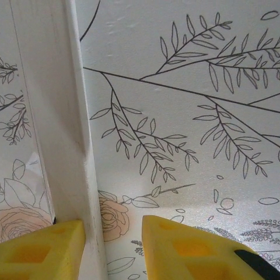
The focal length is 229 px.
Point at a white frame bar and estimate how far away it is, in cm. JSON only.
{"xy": [55, 117], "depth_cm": 8.7}
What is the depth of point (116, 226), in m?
0.108
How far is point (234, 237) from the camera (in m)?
0.104
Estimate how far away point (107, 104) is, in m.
0.087
